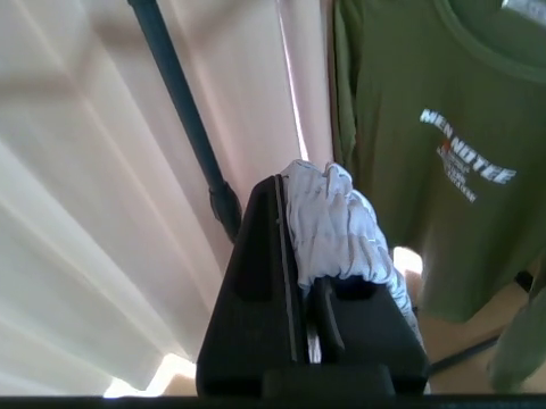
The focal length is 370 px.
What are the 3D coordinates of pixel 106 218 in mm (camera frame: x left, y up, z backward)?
(290, -25, -631)

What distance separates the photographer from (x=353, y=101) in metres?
0.62

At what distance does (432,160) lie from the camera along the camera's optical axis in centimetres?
54.9

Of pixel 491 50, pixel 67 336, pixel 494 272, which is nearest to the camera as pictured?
pixel 491 50

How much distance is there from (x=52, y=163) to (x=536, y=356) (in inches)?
29.57

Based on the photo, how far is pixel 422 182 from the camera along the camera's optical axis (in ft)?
1.97

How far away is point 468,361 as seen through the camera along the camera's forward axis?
40.92 inches

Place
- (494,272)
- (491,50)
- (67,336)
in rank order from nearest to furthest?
(491,50)
(494,272)
(67,336)

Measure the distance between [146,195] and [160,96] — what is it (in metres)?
0.28

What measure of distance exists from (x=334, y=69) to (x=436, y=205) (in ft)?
0.88

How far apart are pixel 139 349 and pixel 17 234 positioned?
22.12 inches

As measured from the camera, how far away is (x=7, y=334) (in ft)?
2.31

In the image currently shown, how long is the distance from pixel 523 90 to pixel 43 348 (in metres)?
0.96

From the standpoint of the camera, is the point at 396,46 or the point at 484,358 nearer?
the point at 396,46

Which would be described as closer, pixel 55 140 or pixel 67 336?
pixel 55 140

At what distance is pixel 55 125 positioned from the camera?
1.637 ft

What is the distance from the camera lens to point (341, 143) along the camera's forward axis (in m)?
0.67

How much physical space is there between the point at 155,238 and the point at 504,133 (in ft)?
2.04

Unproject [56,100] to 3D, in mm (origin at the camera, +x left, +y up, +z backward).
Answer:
(292, 140, -484)

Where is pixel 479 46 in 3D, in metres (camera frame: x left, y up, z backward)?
(-0.213, 0.164, -0.385)

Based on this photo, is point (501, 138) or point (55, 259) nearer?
point (501, 138)

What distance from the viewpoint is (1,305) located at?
0.65m

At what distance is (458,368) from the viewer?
40.76 inches
